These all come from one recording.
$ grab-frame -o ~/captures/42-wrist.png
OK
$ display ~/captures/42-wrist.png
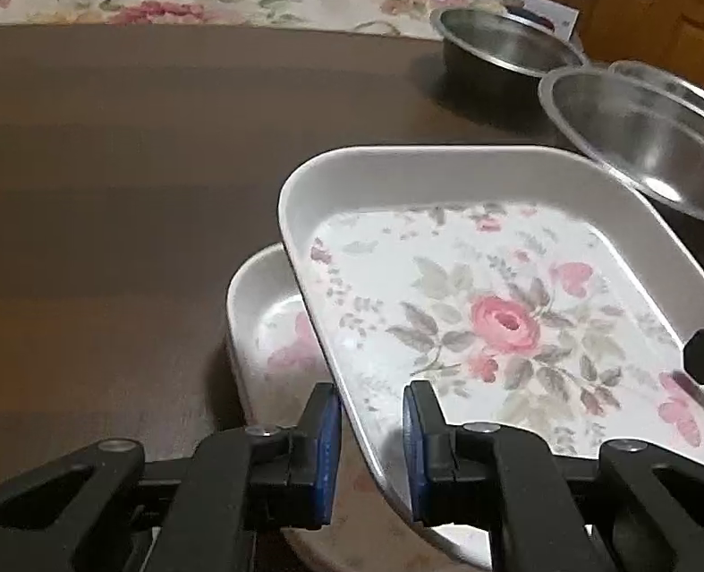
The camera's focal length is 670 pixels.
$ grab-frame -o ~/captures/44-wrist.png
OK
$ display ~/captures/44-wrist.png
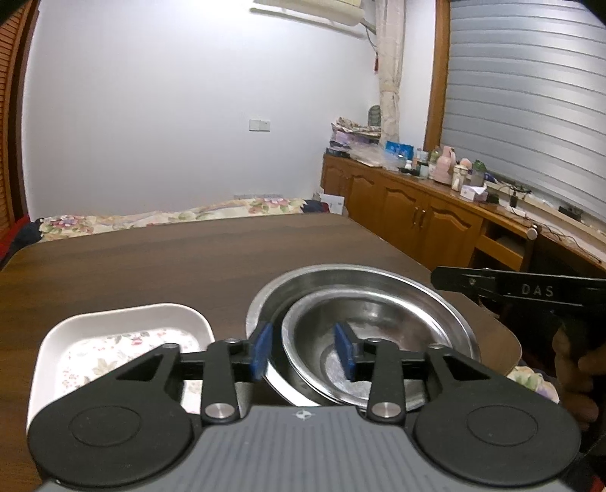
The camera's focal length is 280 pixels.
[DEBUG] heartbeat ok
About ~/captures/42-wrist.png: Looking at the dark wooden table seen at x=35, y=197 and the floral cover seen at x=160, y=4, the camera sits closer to the dark wooden table.
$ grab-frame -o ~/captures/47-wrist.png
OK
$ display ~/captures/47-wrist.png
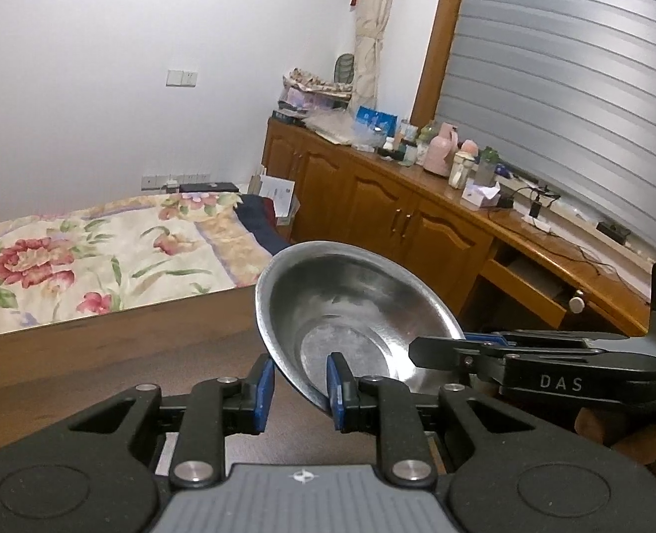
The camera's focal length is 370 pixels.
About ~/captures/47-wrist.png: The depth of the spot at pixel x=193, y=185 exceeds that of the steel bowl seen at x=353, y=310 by 179.7 cm.
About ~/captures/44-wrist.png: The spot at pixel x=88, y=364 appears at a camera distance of 16.1 cm.
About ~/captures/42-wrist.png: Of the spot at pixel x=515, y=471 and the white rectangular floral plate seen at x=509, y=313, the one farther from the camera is the white rectangular floral plate seen at x=509, y=313.
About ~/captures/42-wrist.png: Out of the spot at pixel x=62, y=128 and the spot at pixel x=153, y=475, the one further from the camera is the spot at pixel x=62, y=128.
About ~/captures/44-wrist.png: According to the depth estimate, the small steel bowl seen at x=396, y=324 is 22.0 cm from the camera.
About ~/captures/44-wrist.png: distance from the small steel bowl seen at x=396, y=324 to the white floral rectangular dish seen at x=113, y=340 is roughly 24.0 cm
